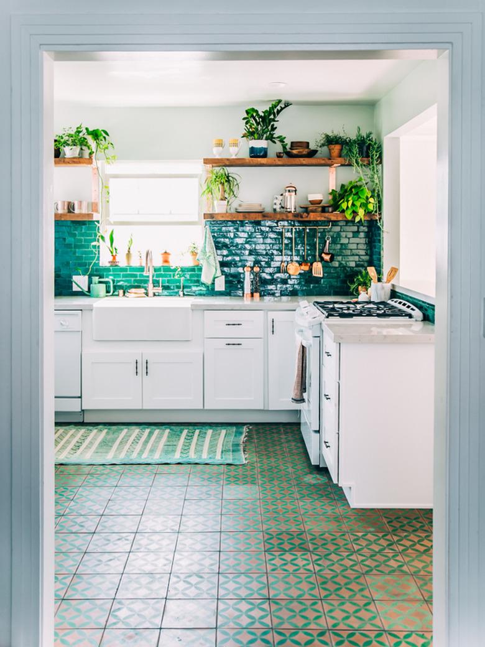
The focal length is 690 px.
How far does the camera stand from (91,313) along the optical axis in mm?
5578

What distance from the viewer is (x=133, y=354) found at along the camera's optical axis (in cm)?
554

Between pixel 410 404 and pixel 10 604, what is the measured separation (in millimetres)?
2424

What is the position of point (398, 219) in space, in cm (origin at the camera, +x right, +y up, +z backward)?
(124, 82, -550)

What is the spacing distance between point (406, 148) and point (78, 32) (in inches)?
155

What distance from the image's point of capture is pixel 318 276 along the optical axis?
6.11 meters

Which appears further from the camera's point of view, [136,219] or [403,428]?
[136,219]

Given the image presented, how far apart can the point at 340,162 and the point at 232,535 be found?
136 inches

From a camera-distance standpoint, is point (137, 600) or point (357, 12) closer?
point (357, 12)

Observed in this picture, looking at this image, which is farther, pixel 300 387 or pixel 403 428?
pixel 300 387

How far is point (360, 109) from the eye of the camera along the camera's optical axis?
19.6 feet

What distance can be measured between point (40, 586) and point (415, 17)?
196cm

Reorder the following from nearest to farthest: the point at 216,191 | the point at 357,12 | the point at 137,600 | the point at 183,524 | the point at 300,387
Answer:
the point at 357,12, the point at 137,600, the point at 183,524, the point at 300,387, the point at 216,191

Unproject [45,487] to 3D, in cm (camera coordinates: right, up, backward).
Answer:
(-59, -49, -206)

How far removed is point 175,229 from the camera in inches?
248

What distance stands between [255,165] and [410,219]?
1.37 m

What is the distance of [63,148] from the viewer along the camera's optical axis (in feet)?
19.4

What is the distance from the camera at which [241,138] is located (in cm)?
603

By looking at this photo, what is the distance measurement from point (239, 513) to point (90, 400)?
220 cm

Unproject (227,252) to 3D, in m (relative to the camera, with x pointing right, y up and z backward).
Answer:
(-0.14, 0.63, -6.15)

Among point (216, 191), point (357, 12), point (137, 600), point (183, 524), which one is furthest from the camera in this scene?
point (216, 191)

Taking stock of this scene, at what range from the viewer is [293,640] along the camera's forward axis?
99.7 inches

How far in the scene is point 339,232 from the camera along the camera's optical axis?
6117 mm
